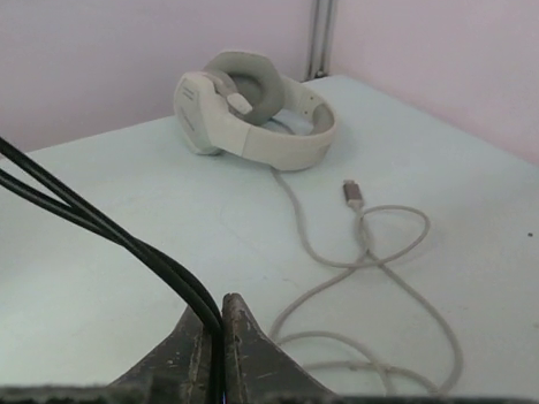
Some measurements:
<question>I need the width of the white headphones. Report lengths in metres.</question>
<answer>0.201</answer>
